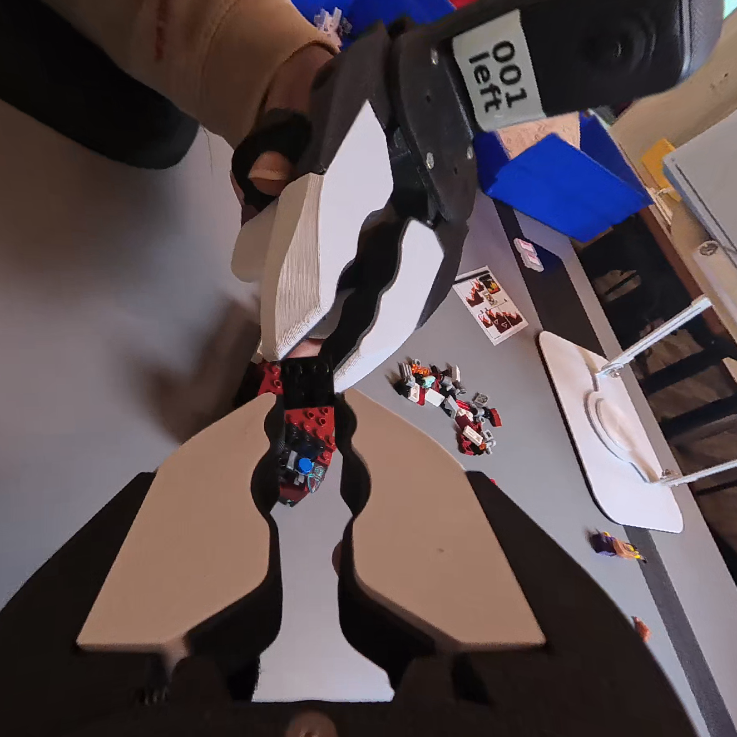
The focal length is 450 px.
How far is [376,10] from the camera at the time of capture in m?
0.663

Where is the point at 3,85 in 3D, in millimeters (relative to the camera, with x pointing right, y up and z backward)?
(-218, 163, -263)

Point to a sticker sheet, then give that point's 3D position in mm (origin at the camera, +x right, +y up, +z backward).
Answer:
[491,306], at (127, 58, -522)

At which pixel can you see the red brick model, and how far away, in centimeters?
(307, 450), 22.4 centimeters

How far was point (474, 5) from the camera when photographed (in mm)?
199

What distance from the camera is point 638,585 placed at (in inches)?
16.07

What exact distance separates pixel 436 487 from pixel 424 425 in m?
0.256

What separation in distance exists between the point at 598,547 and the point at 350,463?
38.1 cm

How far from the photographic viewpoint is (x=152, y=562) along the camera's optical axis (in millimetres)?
67

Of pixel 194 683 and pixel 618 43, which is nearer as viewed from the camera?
pixel 194 683

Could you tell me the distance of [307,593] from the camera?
0.216 m

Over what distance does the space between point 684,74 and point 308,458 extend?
197 mm

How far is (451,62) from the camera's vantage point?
205 mm

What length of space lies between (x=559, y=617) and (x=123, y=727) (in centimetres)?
6.0

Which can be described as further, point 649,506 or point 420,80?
point 649,506

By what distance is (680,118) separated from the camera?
4.807 meters

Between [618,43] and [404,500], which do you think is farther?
[618,43]

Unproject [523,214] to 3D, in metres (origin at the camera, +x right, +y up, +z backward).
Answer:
(0.220, 0.215, -0.743)

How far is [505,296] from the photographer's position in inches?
21.88
